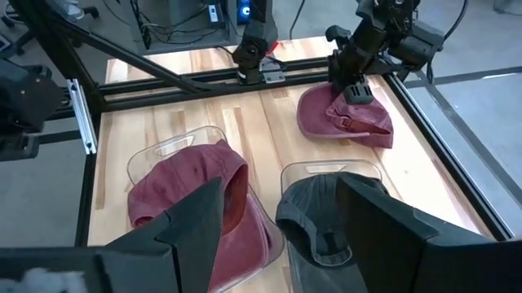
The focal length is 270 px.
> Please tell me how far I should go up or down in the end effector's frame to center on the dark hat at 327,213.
It's 8.2 inches down.
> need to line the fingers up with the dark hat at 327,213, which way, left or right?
From what I can see, right.
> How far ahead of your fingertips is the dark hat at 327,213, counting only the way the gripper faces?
About 11.3 inches, forward only.
